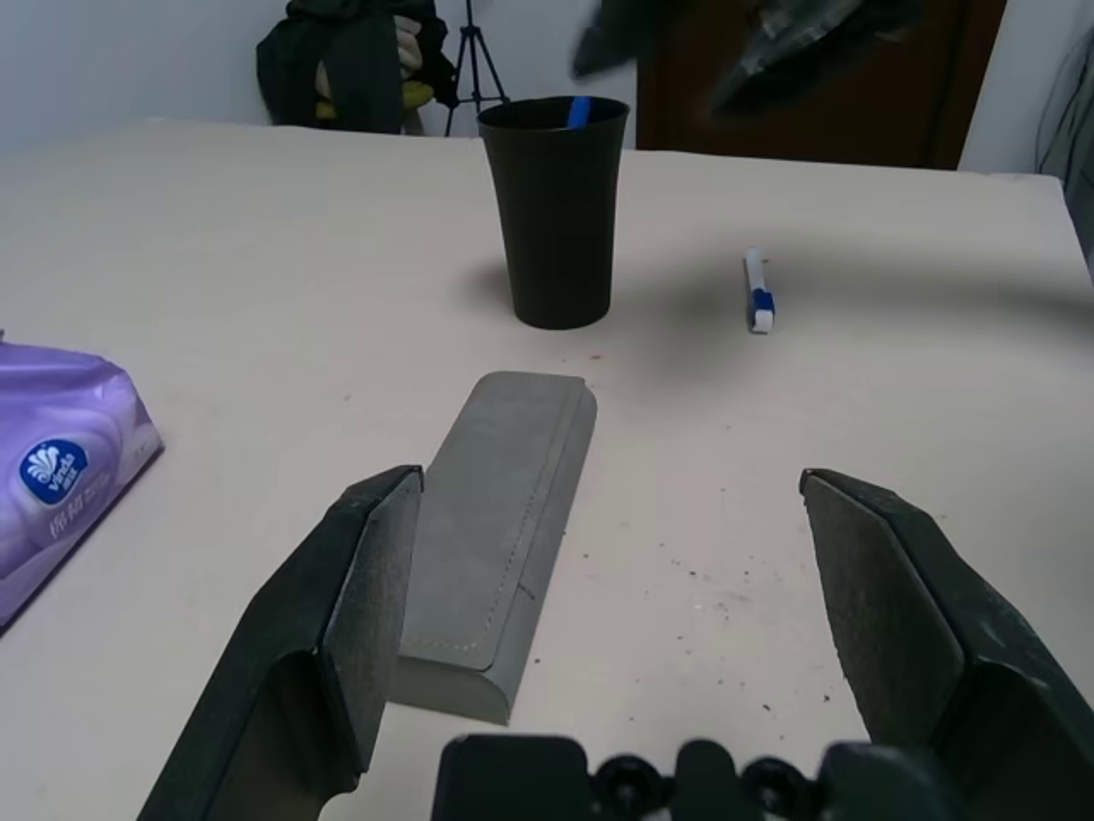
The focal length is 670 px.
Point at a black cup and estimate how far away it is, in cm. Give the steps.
Position in the image: (552, 211)
Endpoints: (553, 96), (553, 329)
Size in the image = 329 - 96 = 233 px
Physical size ≈ 13.2 cm
Depth = focal length × physical size / size in the image = 670 × 13.2 / 233 = 38.0 cm
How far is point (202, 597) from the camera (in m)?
0.243
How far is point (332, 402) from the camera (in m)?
0.344
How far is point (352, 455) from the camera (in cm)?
30.7
